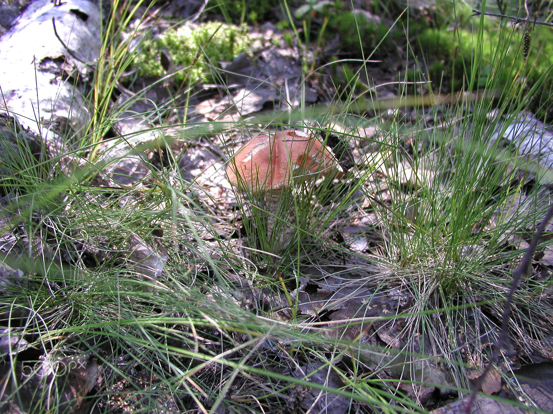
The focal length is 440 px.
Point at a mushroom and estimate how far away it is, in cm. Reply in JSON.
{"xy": [279, 171], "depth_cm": 29.7}
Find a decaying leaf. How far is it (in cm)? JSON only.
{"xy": [487, 380], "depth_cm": 26.2}
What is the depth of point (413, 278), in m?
0.30
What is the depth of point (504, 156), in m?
0.28
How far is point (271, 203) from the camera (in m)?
0.33
